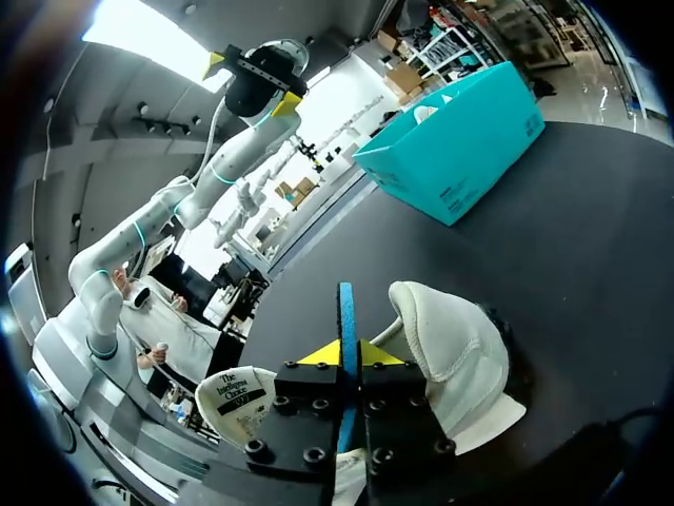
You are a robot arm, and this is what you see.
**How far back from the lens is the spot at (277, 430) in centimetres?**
5.1 centimeters

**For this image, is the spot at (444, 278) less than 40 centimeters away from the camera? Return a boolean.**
true

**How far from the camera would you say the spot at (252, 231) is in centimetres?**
447.3 centimeters

